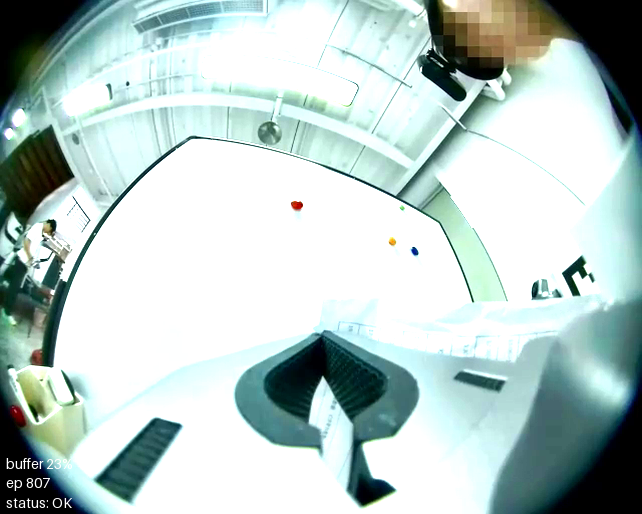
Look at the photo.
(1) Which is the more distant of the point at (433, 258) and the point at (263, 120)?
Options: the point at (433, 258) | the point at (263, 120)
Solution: the point at (263, 120)
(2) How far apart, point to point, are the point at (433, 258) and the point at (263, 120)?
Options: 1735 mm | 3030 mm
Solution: 1735 mm
